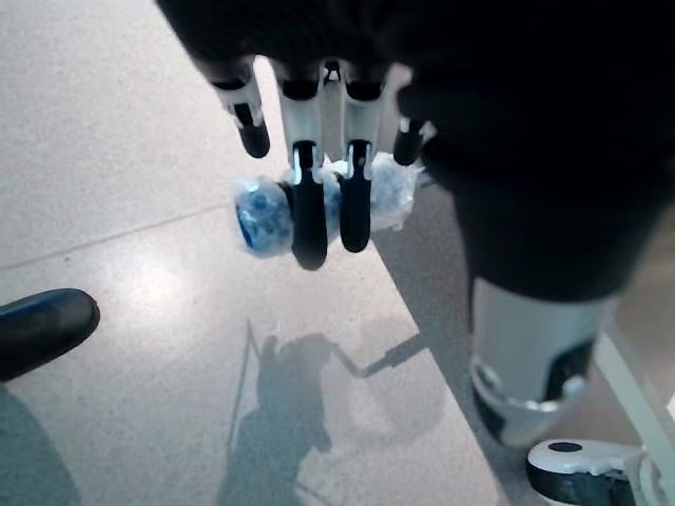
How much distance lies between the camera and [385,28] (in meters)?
0.062

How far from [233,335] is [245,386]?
2.73 inches

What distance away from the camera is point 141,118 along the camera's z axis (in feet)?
1.761

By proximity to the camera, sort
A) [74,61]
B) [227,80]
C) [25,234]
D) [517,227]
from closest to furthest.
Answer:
[517,227] < [227,80] < [25,234] < [74,61]

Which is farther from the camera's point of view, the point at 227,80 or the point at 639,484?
the point at 639,484

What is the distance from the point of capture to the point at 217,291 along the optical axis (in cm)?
46.9

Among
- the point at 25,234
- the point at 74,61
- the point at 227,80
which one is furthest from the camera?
the point at 74,61

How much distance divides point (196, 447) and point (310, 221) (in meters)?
0.360

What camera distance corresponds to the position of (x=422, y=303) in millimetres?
562

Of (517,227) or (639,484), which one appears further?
(639,484)

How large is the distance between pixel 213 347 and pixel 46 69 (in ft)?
1.718

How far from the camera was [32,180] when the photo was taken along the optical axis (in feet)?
1.481

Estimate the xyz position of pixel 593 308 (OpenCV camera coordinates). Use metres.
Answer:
(0.060, 0.009, 0.079)

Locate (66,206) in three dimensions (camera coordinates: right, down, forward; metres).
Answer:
(-0.382, -0.089, 0.454)

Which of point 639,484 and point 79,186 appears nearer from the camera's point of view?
point 639,484

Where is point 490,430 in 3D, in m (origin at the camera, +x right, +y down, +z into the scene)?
(0.054, 0.059, 0.121)

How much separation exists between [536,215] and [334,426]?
440 mm

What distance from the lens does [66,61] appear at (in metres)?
0.532

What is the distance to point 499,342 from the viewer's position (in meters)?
0.093

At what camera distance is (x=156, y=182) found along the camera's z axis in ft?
1.658

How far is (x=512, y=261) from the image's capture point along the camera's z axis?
77 millimetres

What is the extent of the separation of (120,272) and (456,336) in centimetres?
51.6

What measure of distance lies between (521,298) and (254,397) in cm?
41.4
